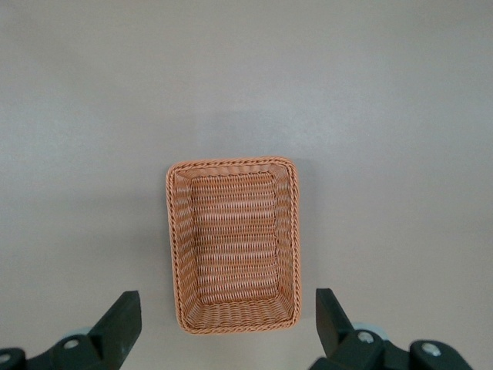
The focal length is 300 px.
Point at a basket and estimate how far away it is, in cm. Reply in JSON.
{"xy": [233, 207], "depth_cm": 61.6}
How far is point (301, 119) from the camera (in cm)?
60.2
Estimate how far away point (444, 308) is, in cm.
65.0
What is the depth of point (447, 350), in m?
0.094
